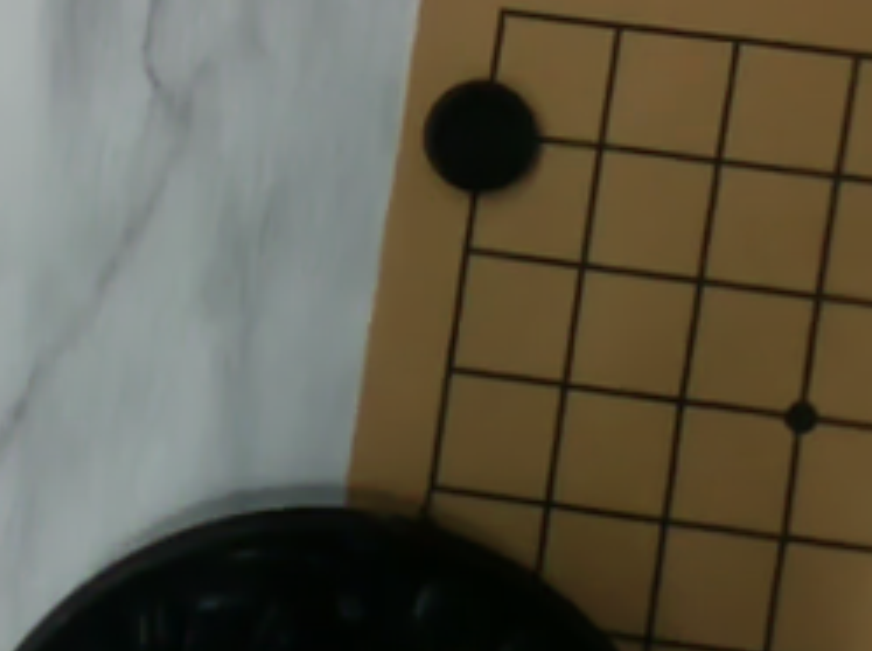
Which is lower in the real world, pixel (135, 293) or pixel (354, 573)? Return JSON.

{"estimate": "pixel (135, 293)"}

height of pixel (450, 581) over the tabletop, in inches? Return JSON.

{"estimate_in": 1.7}

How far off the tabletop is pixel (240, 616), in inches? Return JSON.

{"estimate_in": 1.6}

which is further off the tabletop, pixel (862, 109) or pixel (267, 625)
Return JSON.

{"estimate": "pixel (267, 625)"}

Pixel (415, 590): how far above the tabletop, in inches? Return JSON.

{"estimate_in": 1.7}

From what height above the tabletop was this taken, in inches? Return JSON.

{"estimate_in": 11.9}

